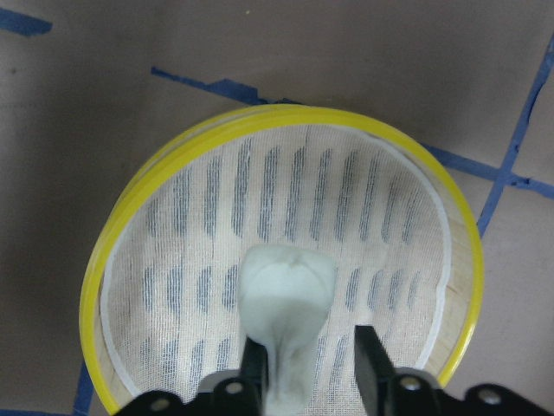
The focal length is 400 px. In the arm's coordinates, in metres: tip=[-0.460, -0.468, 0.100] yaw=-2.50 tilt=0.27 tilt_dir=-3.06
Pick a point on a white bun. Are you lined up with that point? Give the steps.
White bun: pixel (287, 286)
Going straight down, the gripper lands at: (306, 346)
Error right in the image ≈ -0.004 m
Error up in the image ≈ 0.020 m
Image right, in the arm's axes = (cos(yaw), sin(yaw)) = (cos(-2.50), sin(-2.50)) = (-0.801, -0.598)
Image up, in the arm's axes = (-sin(yaw), cos(yaw)) = (0.598, -0.801)
Move = error right × image right + error up × image up = -0.004 × (-0.801, -0.598) + 0.020 × (0.598, -0.801) = (0.015, -0.014) m
Target = tip + move = (-0.460, -0.468) + (0.015, -0.014) = (-0.445, -0.482) m
Length of the move = √(0.015² + (-0.014)²) = 0.021 m
Lined up (within 0.02 m)? 0.021 ≥ 0.02, so no
